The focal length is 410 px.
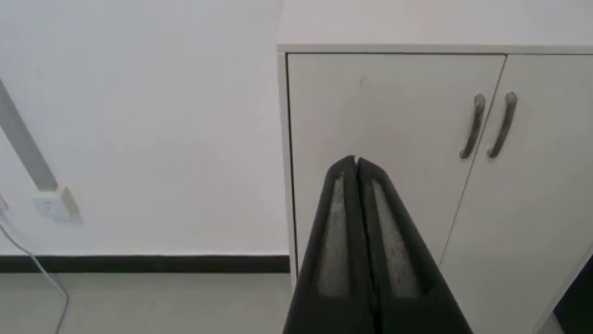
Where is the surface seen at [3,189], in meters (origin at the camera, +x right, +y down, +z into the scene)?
(-0.612, 0.048, 0.892)

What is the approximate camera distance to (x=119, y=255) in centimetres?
100.9

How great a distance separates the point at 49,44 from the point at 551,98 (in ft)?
2.380

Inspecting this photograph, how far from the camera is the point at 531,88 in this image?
425 millimetres

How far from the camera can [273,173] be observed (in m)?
0.839

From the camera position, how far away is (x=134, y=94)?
0.736 metres

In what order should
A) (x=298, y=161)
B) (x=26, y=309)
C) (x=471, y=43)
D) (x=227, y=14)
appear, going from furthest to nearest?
(x=26, y=309) > (x=227, y=14) > (x=298, y=161) > (x=471, y=43)

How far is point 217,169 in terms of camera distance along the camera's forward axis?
0.835 m

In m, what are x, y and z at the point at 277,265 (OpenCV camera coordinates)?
(-0.048, 0.246, 1.015)

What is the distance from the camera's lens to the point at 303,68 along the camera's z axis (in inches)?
16.08

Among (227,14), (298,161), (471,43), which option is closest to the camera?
(471,43)

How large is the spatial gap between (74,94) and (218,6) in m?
0.308

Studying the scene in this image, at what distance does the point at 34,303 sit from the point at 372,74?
1.002 metres

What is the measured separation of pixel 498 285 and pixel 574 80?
371 mm

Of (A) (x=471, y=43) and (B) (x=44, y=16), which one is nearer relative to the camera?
(A) (x=471, y=43)

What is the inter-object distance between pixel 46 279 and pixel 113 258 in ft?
0.630

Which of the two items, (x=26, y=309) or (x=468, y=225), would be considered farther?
(x=26, y=309)

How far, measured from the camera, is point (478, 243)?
0.584 meters

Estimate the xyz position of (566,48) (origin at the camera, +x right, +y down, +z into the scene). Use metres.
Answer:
(0.269, -0.119, 0.398)

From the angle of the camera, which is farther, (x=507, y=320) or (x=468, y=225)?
(x=507, y=320)

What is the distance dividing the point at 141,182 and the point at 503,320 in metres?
0.759

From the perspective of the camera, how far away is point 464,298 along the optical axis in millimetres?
676

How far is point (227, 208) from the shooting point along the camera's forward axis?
0.905m
